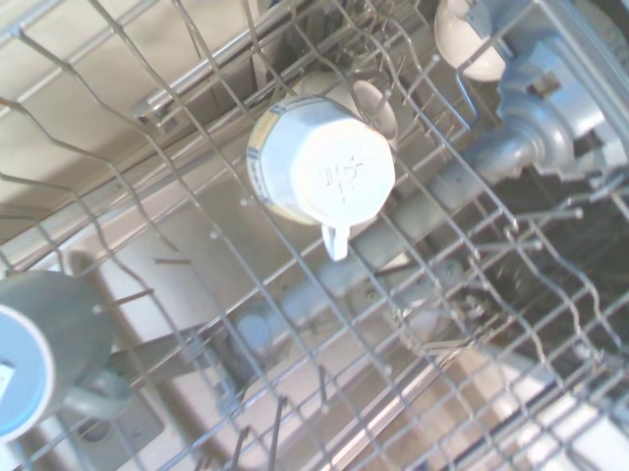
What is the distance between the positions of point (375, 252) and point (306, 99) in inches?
4.42

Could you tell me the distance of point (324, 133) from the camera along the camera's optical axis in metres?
0.31

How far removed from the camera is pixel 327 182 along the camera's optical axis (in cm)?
32.0

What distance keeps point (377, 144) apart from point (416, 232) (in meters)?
0.10

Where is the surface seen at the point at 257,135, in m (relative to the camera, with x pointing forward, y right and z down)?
(0.367, -0.041, -0.064)

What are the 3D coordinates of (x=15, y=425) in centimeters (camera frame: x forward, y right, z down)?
(29.8, -15.5, 9.4)

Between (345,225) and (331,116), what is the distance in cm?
6.1

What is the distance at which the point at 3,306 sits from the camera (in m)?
0.30

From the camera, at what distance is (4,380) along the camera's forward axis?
0.977ft

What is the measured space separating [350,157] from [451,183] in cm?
10.4

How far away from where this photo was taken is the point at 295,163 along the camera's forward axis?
1.026 feet

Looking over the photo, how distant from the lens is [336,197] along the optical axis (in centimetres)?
32.3

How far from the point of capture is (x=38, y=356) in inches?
11.83

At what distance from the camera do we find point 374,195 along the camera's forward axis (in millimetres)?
329

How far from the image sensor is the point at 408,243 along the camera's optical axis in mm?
397

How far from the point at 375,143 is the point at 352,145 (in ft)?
0.04

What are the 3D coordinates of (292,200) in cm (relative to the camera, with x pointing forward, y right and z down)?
(32.9, -1.7, -2.2)
